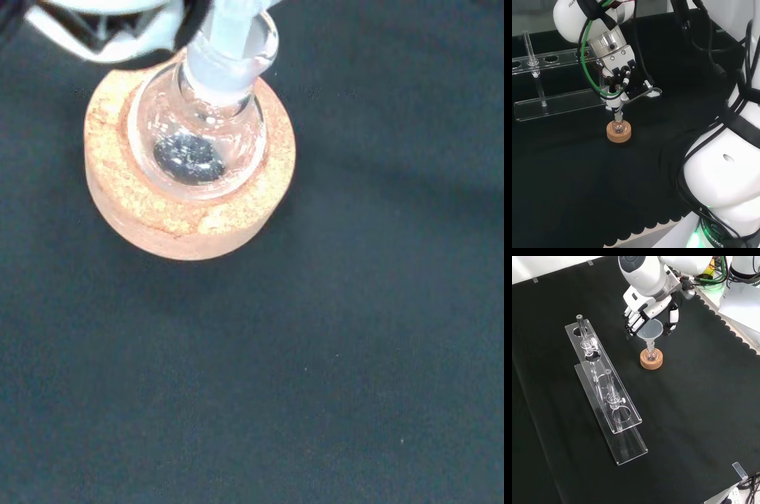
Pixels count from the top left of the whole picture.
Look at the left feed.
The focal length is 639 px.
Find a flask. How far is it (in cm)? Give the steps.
Position in the image: (198, 142)
Edges: (136, 95), (261, 110)
Apparent size = √((261 - 136)² + (110 - 95)²) = 126 px
True size ≈ 4.5 cm
Depth = focal length · true size / apparent size = 639 · 4.5 / 126 = 22.8 cm
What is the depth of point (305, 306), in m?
0.26
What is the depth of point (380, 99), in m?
0.30
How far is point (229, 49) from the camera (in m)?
0.18
